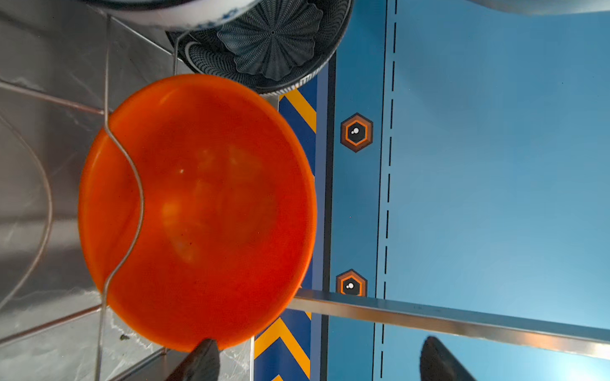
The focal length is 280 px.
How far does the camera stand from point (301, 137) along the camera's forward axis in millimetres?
399

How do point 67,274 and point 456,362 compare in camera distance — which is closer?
point 456,362

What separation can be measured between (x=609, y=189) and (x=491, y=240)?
4.83 inches

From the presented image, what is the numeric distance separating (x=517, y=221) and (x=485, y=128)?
0.349 ft

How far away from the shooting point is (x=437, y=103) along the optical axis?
337 millimetres

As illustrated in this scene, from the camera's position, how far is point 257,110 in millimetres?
120

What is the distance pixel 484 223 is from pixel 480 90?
147 mm

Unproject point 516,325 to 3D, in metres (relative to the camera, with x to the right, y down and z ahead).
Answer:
(0.136, 0.081, 0.172)

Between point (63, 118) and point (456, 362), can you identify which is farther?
point (63, 118)

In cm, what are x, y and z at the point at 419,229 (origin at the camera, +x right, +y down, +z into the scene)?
(14.7, 4.6, 35.0)

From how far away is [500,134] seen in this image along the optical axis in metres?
0.314

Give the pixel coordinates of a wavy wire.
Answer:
(142,197)

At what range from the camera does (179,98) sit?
5.13 inches

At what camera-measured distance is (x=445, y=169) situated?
13.26 inches

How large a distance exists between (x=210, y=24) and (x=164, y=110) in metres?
0.044

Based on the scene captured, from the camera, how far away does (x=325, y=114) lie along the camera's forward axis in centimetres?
38.6

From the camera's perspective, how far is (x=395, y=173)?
1.173 ft

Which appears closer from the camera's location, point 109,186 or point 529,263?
point 109,186
